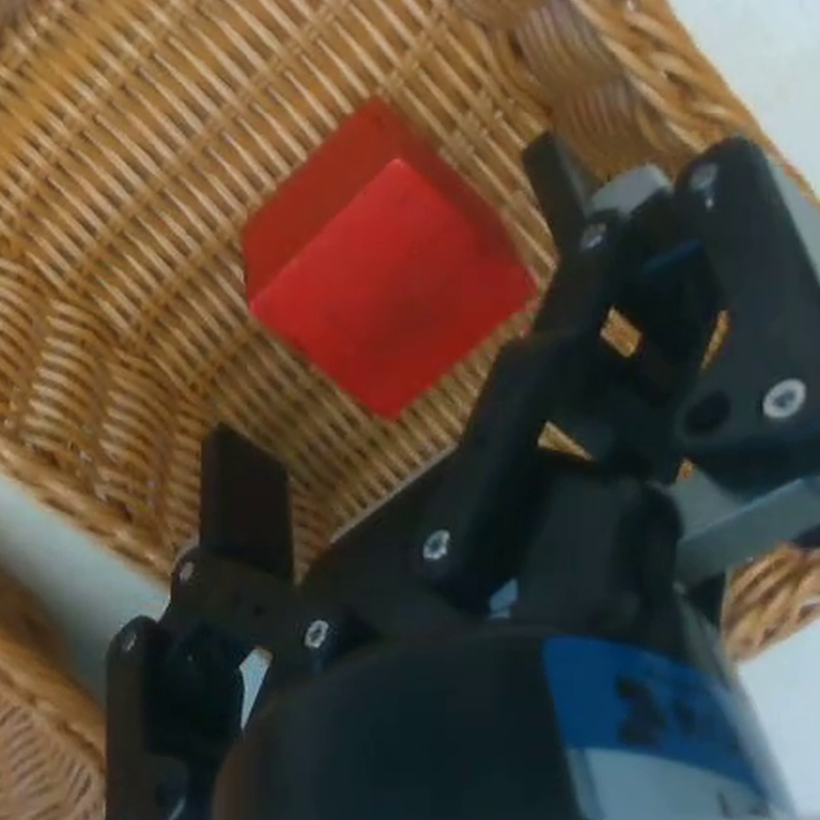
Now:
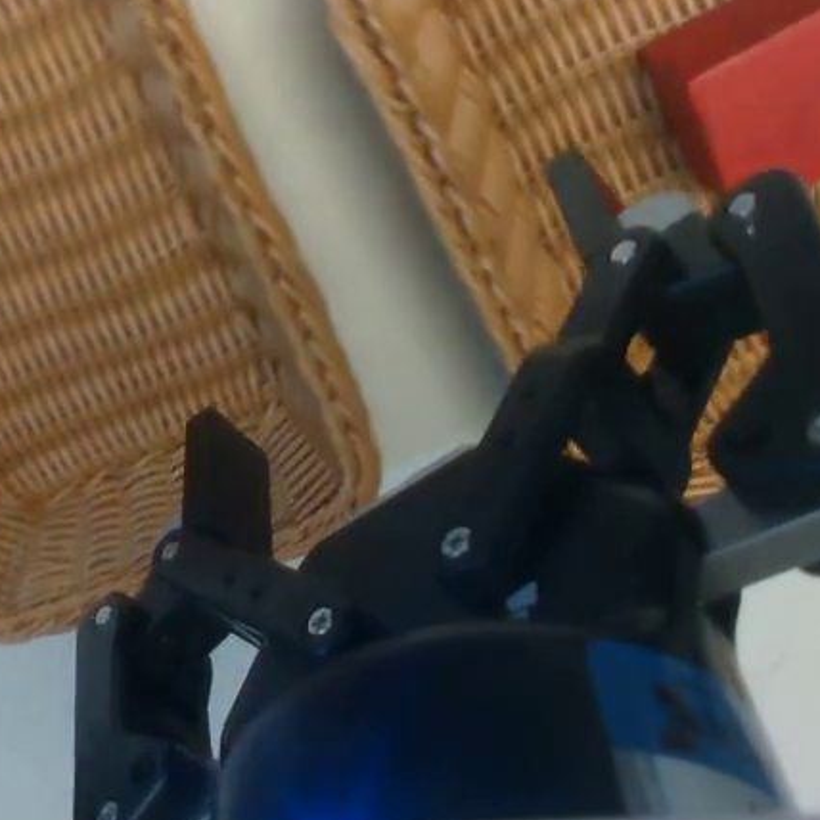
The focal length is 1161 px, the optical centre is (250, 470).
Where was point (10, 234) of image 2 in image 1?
out of view
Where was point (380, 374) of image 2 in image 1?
[139, 599]
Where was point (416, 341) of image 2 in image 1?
hidden
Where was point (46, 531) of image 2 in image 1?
out of view
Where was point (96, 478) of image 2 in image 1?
out of view
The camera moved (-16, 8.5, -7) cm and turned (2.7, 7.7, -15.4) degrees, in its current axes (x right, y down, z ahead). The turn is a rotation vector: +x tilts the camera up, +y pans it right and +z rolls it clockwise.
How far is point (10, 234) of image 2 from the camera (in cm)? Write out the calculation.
Same point in image 1: out of view, so can't triangulate
Estimated depth: about 43.9 cm
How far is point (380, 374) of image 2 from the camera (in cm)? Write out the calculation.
Same point in image 1: (139, 599)
Lens distortion: small
Corrected for the turn = (139, 599) rotated by (-2.7, -7.7, 15.4) degrees = (-60, 601)
Disparity in x = -60 - 380 = -440 px
Pixels from centre = -60 - 250 = -310 px
Depth = (focal length * move right - pixels from centre * move ahead) / disparity = (1161 * (-16) - (-310) * (-7)) / (-440) = (-18576 - 2170) / (-440) = -20746 / (-440) = 47.1 cm
